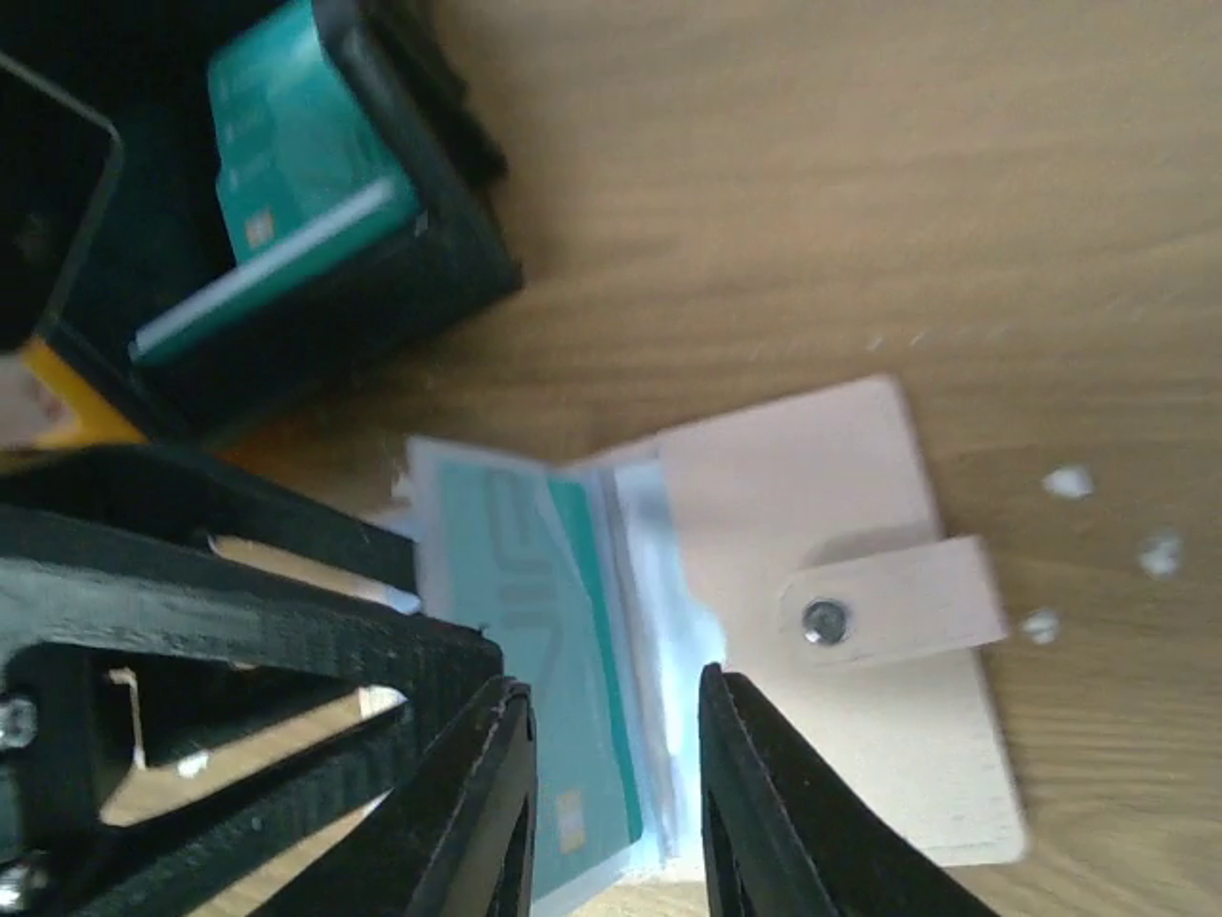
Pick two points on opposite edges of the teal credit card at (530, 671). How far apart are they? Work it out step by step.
Physical span ≈ 8.9 cm
Edges: (487, 456), (573, 879)
Span in pixels = √((573 - 487)² + (879 - 456)²) = 432 px
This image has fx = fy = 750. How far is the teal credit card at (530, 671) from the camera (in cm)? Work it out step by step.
Distance from the camera = focal length · physical span / span in pixels = 750 · 8.9 / 432 = 15.5 cm
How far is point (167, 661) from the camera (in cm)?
14.9
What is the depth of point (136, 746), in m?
0.146
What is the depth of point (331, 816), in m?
0.108
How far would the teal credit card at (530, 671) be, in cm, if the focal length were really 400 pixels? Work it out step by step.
Distance from the camera = focal length · physical span / span in pixels = 400 · 8.9 / 432 = 8.2 cm
